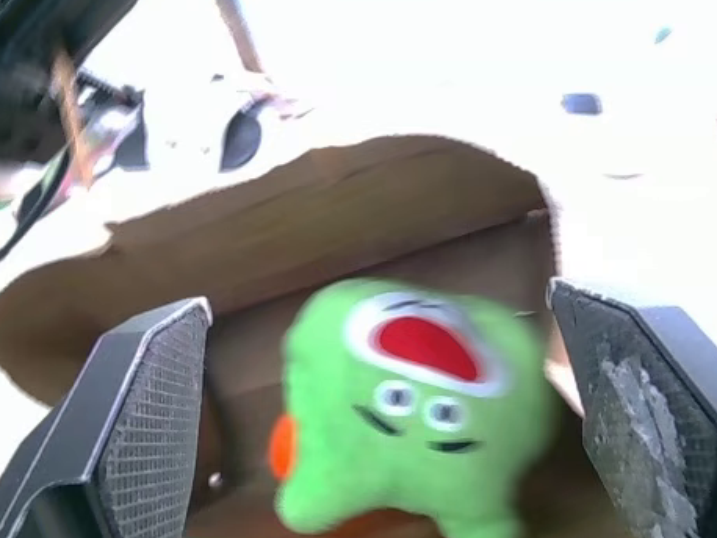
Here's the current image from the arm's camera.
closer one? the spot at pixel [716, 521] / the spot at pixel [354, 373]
spot at pixel [716, 521]
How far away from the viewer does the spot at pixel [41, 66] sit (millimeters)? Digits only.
167
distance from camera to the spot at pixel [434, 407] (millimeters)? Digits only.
196
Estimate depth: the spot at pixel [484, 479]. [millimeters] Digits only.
200
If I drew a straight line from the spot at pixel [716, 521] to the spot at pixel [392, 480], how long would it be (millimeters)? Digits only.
143
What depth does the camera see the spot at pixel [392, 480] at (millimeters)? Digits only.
199
